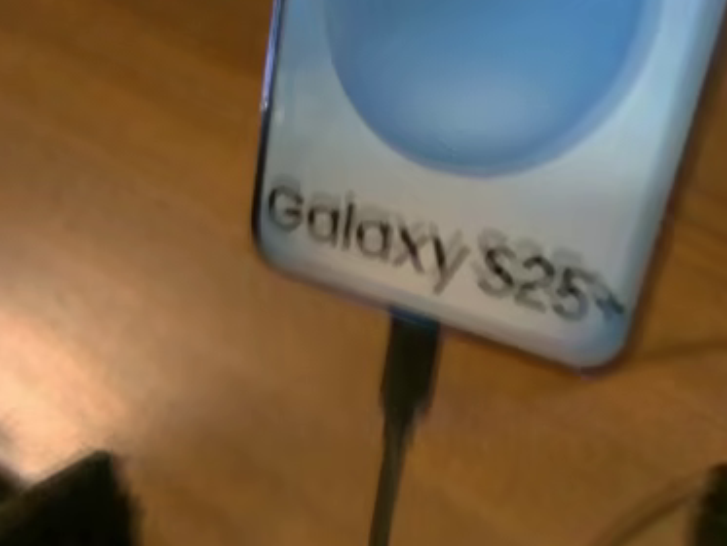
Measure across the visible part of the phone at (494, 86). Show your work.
True size ≈ 7.3 cm
Edge pixels: (274, 19), (684, 144)
Size in the image = √((684 - 274)² + (144 - 19)²) = 429 px
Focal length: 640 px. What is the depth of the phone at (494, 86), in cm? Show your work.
Distance from the camera = focal length × true size / size in the image = 640 × 7.3 / 429 = 10.9 cm
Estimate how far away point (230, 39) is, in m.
0.44
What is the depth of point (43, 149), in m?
0.45
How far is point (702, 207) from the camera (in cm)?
35.3
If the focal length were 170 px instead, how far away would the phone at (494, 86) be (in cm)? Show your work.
Distance from the camera = focal length × true size / size in the image = 170 × 7.3 / 429 = 2.9 cm
